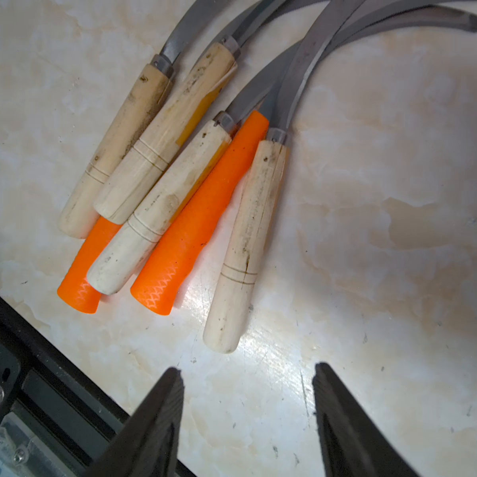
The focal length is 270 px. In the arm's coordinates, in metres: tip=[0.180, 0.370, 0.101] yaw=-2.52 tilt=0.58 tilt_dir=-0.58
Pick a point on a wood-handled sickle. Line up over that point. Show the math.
Wood-handled sickle: at (261, 189)
Spot straight below the gripper: (281, 322)
Offset right in the image ≈ -0.008 m
Offset up in the image ≈ 0.080 m
Image right, in the arm's axes = (cos(yaw), sin(yaw)) = (cos(-2.52), sin(-2.52)) = (-0.813, -0.582)
Image up, in the arm's axes = (-sin(yaw), cos(yaw)) = (0.582, -0.813)
Move = offset right × image right + offset up × image up = -0.008 × (-0.813, -0.582) + 0.080 × (0.582, -0.813) = (0.053, -0.060) m
Goal = tip + move = (0.180, 0.370) + (0.053, -0.060) = (0.233, 0.310) m
Distance to move = √(0.053² + (-0.060)²) = 0.080 m
Lined up before the move (within 0.02 m)? 0.080 ≥ 0.02, so no
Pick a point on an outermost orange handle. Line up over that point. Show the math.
Outermost orange handle: at (171, 260)
Spot straight below the gripper: (281, 322)
Offset right in the image ≈ -0.071 m
Offset up in the image ≈ 0.038 m
Image right, in the arm's axes = (cos(yaw), sin(yaw)) = (cos(-2.52), sin(-2.52)) = (-0.813, -0.582)
Image up, in the arm's axes = (-sin(yaw), cos(yaw)) = (0.582, -0.813)
Move = offset right × image right + offset up × image up = -0.071 × (-0.813, -0.582) + 0.038 × (0.582, -0.813) = (0.080, 0.010) m
Goal = tip + move = (0.180, 0.370) + (0.080, 0.010) = (0.260, 0.380) m
Distance to move = √(0.080² + 0.010²) = 0.081 m
Lined up before the move (within 0.02 m)? 0.081 ≥ 0.02, so no
